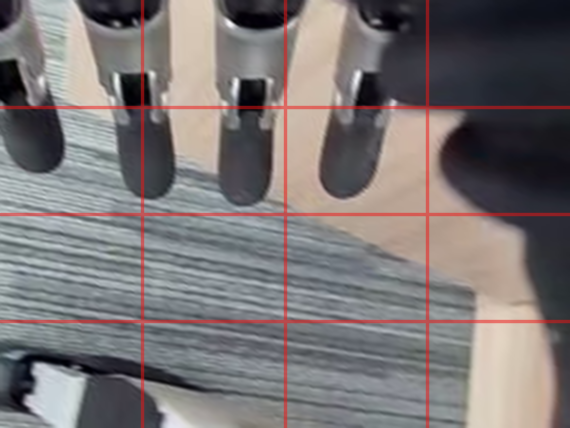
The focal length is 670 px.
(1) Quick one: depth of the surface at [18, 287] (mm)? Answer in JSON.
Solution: {"result_mm": 541}
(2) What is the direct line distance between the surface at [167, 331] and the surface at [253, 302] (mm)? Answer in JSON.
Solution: {"result_mm": 84}
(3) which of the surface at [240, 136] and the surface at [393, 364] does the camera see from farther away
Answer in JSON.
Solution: {"result": "surface at [393, 364]"}
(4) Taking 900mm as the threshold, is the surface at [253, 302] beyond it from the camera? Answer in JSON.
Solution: {"result": false}
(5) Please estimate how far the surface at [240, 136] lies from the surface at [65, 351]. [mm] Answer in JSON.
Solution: {"result_mm": 428}
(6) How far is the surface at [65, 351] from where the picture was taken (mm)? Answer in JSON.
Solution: {"result_mm": 541}
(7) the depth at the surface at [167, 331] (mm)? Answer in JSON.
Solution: {"result_mm": 573}
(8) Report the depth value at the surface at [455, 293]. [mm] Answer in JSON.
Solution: {"result_mm": 674}
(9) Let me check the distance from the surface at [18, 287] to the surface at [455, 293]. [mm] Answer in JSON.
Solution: {"result_mm": 411}
